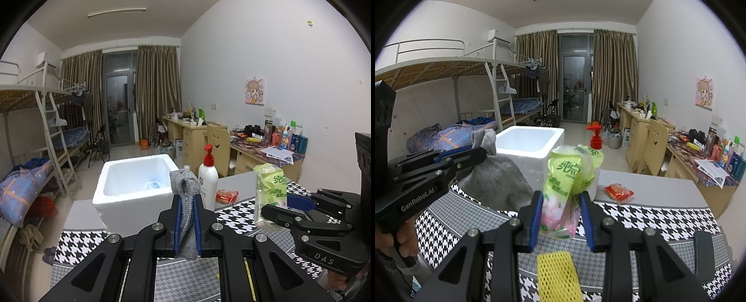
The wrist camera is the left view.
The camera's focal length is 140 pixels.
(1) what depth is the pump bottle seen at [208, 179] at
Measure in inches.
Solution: It's roughly 13.9 inches from the lens.
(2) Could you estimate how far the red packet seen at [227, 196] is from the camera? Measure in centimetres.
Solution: Maybe 44.0 centimetres.
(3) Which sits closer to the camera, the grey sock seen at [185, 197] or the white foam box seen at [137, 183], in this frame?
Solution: The grey sock sits closer.
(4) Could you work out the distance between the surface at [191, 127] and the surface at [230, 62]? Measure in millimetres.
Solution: It comes to 1154 millimetres.
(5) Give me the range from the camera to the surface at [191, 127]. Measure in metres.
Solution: It's 1.866 metres away.
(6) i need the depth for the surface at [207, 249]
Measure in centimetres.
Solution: 6.6 centimetres.
